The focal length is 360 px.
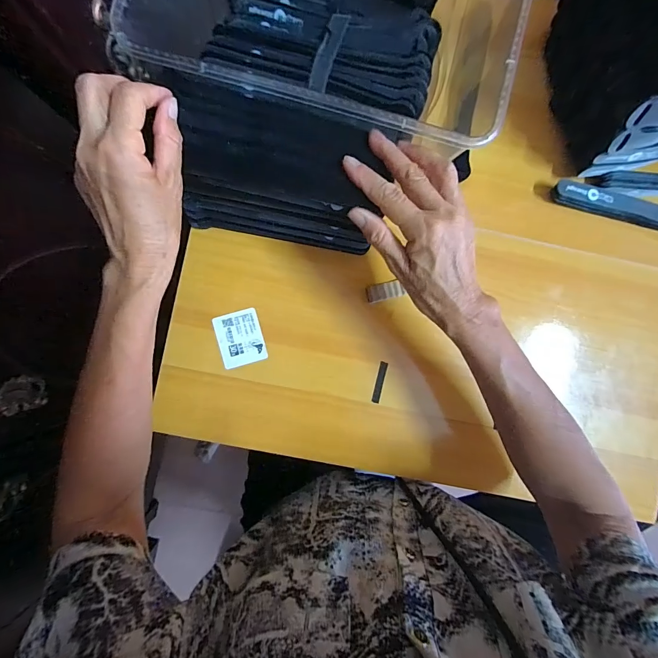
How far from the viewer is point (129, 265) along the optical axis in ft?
0.874

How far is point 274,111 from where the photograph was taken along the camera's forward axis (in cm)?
29.3

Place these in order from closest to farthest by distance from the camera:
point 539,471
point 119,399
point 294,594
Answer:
point 294,594 < point 119,399 < point 539,471

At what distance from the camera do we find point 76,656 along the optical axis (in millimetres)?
207

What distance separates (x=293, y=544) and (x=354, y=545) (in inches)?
2.06

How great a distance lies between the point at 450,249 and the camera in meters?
0.279

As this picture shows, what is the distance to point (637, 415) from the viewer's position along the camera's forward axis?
0.423 metres

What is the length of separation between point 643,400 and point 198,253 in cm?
54.9

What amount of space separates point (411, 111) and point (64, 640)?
456 millimetres

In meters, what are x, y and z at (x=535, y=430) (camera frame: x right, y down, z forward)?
(0.172, 0.085, 0.301)

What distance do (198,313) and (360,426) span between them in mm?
223

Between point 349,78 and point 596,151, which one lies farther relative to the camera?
point 596,151

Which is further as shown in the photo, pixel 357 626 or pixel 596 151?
pixel 596 151

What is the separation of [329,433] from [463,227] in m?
0.253

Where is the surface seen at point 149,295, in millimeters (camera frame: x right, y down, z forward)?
(-137, -26, 275)

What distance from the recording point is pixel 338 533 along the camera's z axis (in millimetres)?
316

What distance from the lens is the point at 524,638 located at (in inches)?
8.70

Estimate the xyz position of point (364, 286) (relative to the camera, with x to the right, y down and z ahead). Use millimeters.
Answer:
(40, -49, 412)

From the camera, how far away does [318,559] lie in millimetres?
290

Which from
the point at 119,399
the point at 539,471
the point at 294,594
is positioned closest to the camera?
the point at 294,594

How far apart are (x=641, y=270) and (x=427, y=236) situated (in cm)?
33.7

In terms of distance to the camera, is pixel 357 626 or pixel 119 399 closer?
pixel 357 626

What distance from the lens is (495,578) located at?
0.266 meters
